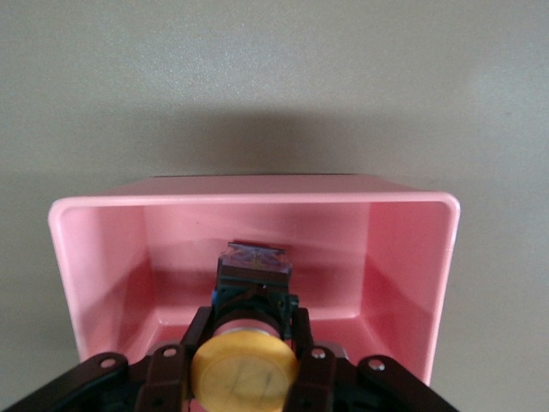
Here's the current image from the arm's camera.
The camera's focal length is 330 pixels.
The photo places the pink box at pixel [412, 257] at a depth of 15 centimetres.
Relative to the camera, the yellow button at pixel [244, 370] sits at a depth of 11 centimetres.
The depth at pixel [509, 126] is 19 centimetres.
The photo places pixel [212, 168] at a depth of 18 centimetres.
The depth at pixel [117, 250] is 15 centimetres.
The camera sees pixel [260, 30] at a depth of 16 centimetres.
